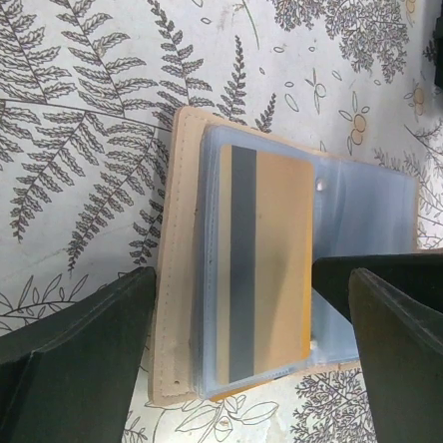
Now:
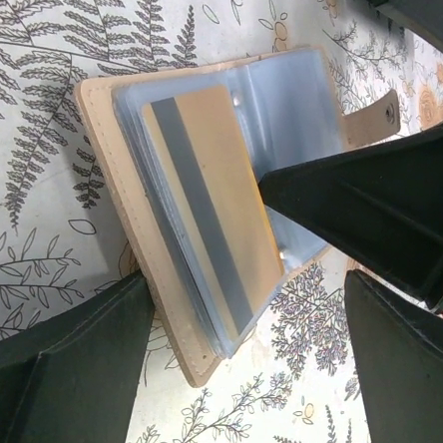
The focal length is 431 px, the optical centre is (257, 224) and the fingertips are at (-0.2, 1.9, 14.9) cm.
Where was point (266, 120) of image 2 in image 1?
[340, 212]
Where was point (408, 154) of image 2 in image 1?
out of view
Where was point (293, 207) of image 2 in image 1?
[339, 296]
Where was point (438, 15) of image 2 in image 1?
out of view
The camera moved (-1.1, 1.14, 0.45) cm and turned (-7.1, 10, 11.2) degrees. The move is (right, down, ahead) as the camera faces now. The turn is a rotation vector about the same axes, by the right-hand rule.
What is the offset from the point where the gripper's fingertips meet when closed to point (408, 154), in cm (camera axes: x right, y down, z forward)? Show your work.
Same point in image 1: out of view, so can't triangulate
Estimated depth: about 16.0 cm
Right of the camera = (x - centre x) * depth / focal length = (408 - 257) * 16.0 / 431 = 5.6 cm
Down from the camera = (y - centre y) * depth / focal length = (154 - 224) * 16.0 / 431 = -2.6 cm
From the fingertips = (right, down, depth) - fingertips = (5.6, -2.6, 16.0) - (-0.2, 1.9, 14.9) = (5.8, -4.5, 1.1) cm
Between the fingers? no
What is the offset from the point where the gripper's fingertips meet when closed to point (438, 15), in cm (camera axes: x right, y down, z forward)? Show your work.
Same point in image 1: out of view, so can't triangulate
Estimated depth: about 28.2 cm
Right of the camera: about 12.0 cm
Down from the camera: about -13.8 cm
From the fingertips = (right, down, depth) - fingertips = (12.0, -13.8, 28.2) - (-0.2, 1.9, 14.9) = (12.2, -15.7, 13.3) cm
Between the fingers? no
